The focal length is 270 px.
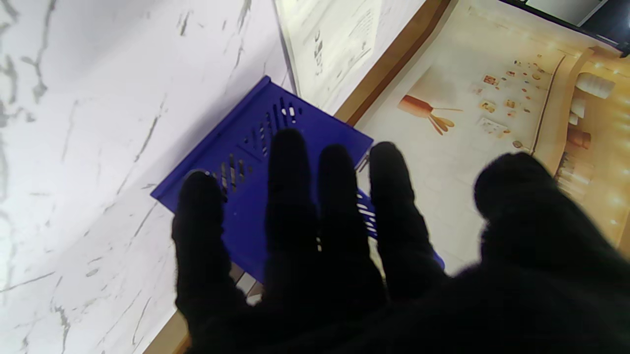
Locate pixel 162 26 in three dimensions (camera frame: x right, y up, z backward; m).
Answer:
(-0.089, 0.094, -0.164)

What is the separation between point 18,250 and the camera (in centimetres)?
15.7

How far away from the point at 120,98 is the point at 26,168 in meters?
0.061

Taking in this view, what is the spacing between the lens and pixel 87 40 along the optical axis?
131 mm

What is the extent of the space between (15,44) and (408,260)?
0.178m

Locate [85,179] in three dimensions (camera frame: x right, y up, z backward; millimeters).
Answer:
(-146, -2, -174)

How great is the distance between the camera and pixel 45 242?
0.172m

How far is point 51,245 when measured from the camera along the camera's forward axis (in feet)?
0.583

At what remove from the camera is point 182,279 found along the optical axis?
0.089m

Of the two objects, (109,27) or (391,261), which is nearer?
(391,261)

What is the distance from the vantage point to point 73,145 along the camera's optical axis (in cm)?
15.4

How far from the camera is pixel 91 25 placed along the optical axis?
129mm

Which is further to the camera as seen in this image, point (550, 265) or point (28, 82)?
point (28, 82)

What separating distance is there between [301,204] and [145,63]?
0.144 metres

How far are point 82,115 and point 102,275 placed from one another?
0.169m

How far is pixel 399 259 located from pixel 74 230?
21.9cm

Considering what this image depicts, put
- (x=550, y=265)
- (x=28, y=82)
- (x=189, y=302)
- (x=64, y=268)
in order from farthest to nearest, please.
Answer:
1. (x=64, y=268)
2. (x=28, y=82)
3. (x=189, y=302)
4. (x=550, y=265)

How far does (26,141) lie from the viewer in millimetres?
131

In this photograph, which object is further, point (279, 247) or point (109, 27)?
point (109, 27)

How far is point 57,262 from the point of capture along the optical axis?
19.0cm

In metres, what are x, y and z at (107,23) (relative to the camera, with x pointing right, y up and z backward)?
(-0.102, 0.079, -0.135)

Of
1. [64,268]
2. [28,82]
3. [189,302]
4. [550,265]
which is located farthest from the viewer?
[64,268]

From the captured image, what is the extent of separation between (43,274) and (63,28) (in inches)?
6.57
